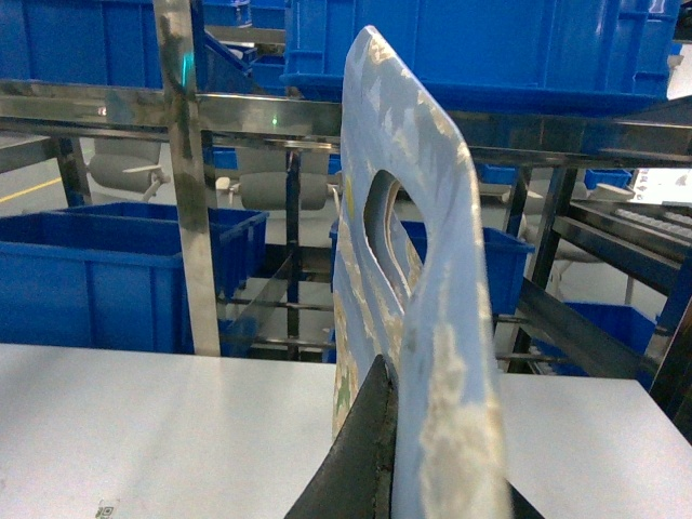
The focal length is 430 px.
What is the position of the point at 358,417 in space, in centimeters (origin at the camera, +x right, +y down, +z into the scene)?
(0.0, 2.5, 7.5)

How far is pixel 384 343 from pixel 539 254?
44.41 inches

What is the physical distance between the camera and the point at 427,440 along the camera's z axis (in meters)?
0.06

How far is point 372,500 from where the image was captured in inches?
2.25

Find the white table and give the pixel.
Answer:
[163, 423]

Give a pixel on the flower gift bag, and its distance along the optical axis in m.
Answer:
(406, 162), 0.080 m

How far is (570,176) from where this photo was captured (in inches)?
42.42

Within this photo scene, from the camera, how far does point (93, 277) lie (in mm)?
650

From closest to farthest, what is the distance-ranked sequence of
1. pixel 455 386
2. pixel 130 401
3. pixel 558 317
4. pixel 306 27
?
pixel 455 386 → pixel 306 27 → pixel 130 401 → pixel 558 317

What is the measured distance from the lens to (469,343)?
6.3cm

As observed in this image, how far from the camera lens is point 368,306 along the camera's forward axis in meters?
0.11

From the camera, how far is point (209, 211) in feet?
1.73

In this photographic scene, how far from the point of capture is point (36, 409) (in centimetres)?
52.5

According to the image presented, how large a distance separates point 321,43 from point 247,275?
69.1cm

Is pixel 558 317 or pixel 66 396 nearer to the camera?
pixel 66 396

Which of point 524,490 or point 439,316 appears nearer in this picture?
point 439,316

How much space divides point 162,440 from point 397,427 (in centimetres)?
50.4

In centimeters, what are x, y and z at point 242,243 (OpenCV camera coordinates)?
(-26.3, -6.2, 100.2)

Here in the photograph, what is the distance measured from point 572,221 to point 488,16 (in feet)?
2.54
